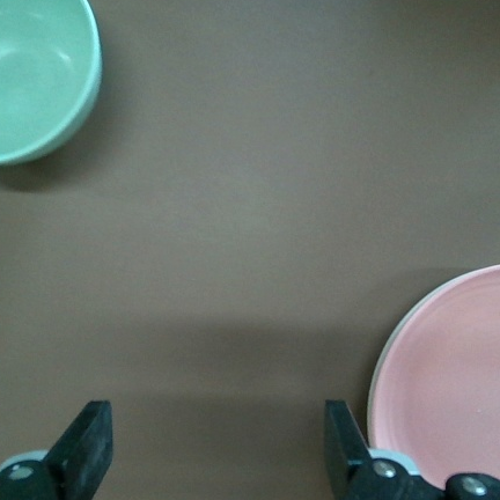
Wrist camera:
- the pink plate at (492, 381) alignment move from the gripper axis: right by 7.1 inches, then down by 1.7 inches
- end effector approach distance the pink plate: 5.6 inches
